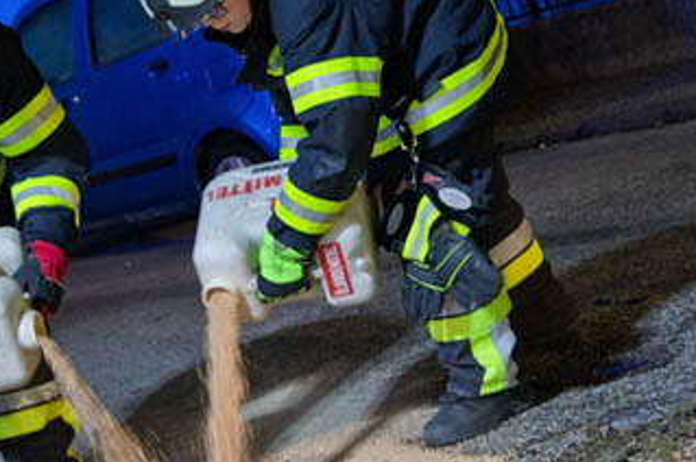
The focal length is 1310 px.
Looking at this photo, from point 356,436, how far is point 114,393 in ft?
5.77

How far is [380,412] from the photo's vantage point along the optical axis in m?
4.81

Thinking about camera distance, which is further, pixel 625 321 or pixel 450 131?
pixel 625 321

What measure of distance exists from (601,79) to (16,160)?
769 cm

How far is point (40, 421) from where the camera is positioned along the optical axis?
4.38 meters

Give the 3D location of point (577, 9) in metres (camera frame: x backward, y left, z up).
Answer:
(-11.93, -2.03, 1.97)

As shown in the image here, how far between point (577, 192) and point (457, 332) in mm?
3423

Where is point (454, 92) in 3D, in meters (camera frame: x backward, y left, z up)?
(-4.15, -0.33, 0.43)

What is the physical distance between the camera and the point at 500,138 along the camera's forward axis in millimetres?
9889

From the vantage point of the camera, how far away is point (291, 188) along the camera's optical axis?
3874mm

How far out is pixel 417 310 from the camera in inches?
166

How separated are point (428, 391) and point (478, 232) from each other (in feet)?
2.48

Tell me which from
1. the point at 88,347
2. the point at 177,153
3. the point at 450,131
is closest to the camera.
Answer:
the point at 450,131

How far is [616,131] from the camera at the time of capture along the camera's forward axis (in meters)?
9.13

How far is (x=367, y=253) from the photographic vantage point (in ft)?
13.6

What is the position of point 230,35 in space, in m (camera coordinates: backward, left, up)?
(-4.12, 0.37, 0.62)

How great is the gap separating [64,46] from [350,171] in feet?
20.0

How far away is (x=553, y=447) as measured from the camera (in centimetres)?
397

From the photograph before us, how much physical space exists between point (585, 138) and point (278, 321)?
353 cm

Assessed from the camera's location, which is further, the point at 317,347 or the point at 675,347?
the point at 317,347

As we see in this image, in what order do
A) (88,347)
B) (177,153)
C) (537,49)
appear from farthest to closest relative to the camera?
(537,49) > (177,153) > (88,347)

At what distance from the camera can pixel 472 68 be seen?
415 cm

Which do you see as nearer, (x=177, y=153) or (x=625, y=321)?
(x=625, y=321)
